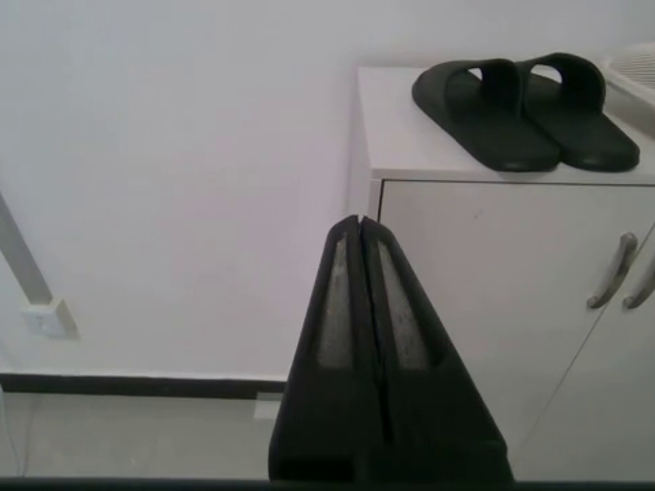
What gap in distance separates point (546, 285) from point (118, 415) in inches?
32.19

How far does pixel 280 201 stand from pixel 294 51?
19.7 centimetres

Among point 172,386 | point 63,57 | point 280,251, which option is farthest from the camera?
point 172,386

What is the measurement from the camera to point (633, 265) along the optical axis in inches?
14.94

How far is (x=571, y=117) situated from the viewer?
0.367 m

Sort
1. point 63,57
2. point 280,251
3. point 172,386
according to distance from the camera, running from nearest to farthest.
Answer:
point 63,57 → point 280,251 → point 172,386

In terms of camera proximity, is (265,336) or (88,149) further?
(265,336)

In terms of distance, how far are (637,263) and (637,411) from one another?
0.260 meters

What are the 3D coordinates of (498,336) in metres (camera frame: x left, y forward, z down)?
(-0.166, 0.431, 0.089)

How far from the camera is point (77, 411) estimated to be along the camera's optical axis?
851 mm

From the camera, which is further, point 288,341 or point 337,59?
point 288,341

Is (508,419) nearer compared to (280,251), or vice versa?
(508,419)

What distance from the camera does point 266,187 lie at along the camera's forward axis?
0.605 m

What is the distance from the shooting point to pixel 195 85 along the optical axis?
524mm

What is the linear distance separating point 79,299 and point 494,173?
0.683 meters

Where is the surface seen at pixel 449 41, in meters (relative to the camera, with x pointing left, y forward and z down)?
(-0.139, 0.509, -0.234)

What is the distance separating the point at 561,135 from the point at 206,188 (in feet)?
1.427

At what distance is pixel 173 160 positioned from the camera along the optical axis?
578 mm

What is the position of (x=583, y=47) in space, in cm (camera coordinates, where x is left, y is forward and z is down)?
(-30.0, 52.0, -23.3)

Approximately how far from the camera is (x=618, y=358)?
1.512 feet

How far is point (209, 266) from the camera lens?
686 millimetres

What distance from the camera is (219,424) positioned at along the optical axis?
0.852m

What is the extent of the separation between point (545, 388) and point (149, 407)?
28.52 inches
